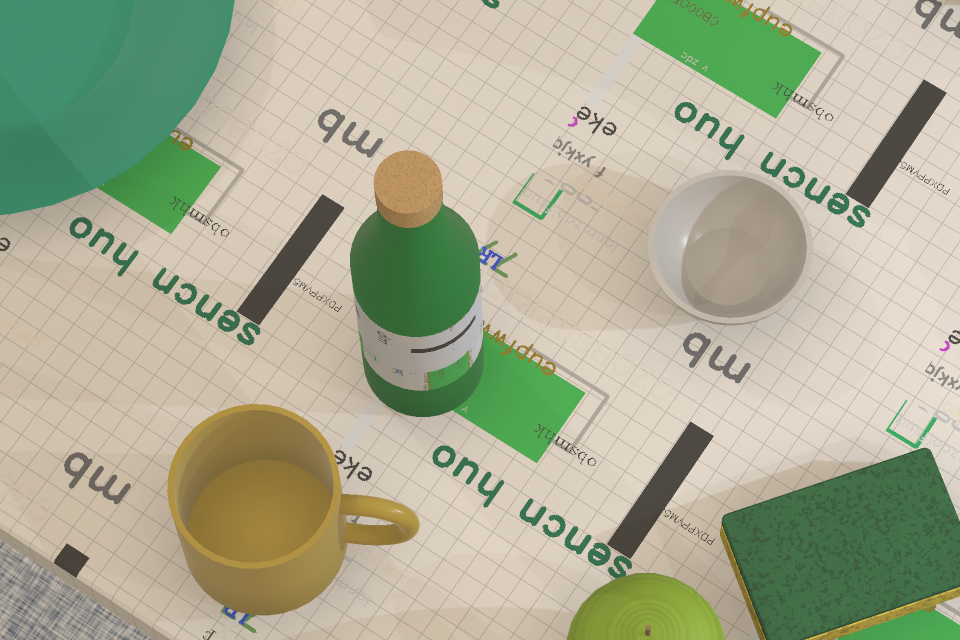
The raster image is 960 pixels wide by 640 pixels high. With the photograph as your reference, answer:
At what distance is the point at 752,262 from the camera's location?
1894 mm

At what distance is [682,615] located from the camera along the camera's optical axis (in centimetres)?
176.7

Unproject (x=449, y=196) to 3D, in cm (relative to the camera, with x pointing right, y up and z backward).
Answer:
(-1.5, 6.2, -191.4)

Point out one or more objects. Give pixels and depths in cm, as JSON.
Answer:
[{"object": "bowl", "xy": [730, 247], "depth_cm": 189.7}, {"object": "mug", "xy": [269, 510], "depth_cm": 185.3}]

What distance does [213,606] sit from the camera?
1841mm

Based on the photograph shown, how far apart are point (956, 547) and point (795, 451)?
0.10 m

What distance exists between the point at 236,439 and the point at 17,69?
0.807ft

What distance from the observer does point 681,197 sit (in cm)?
188.3

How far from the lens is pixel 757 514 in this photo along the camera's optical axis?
5.991 ft

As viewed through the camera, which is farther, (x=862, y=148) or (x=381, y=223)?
(x=862, y=148)

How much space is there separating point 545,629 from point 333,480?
0.13 m

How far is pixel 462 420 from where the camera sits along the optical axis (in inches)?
73.71

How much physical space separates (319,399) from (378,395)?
30 mm

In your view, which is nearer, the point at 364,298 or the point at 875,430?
the point at 364,298

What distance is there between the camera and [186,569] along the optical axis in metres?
1.85

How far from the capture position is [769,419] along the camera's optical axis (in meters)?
1.87

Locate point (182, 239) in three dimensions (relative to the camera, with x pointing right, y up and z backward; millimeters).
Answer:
(-149, 40, -1908)
